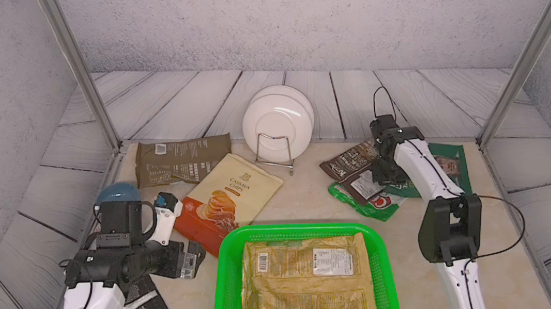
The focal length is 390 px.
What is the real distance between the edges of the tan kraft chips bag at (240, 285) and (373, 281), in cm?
29.8
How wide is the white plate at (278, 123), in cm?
20.4
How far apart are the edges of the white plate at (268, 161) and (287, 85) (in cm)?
22.1
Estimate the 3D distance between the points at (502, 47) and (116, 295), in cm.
107.2
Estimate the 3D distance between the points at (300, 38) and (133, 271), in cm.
70.5
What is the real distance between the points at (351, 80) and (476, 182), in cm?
46.9
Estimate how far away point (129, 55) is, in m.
1.043
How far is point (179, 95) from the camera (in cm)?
114.2
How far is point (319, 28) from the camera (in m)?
0.981
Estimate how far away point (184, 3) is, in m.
0.935
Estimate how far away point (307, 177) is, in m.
1.134
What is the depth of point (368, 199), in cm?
106.8
